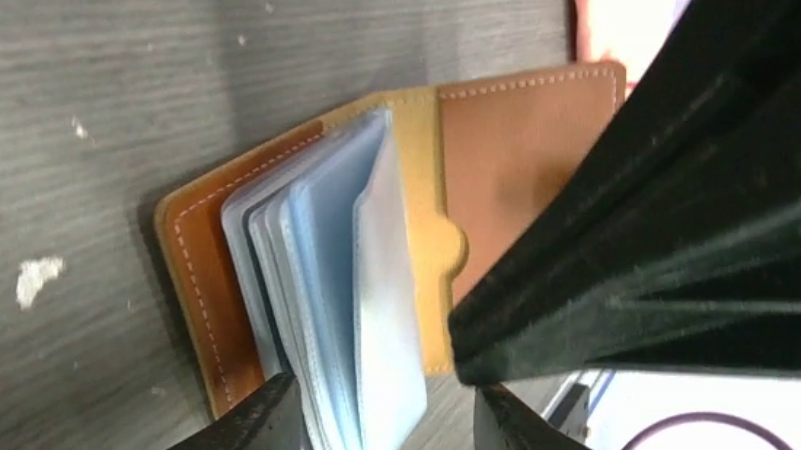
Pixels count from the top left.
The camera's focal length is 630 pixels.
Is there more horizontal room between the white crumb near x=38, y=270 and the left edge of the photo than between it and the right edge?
no
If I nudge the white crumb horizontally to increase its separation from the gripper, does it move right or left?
left
